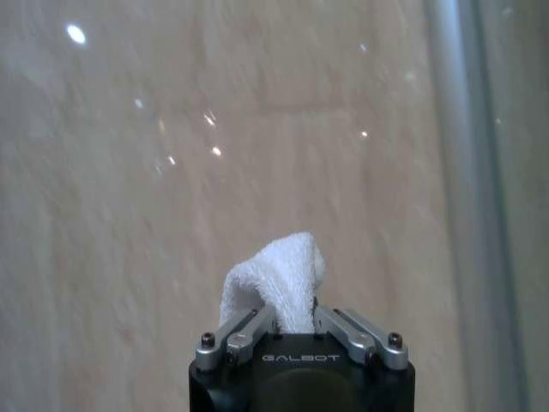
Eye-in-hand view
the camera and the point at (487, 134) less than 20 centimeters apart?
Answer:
No
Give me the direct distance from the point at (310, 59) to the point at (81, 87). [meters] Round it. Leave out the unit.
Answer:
0.24
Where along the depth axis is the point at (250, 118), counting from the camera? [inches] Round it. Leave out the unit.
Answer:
12
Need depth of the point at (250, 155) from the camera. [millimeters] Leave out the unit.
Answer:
296
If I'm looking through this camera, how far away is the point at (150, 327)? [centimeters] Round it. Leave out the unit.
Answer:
28
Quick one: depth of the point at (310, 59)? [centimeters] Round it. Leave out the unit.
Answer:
31
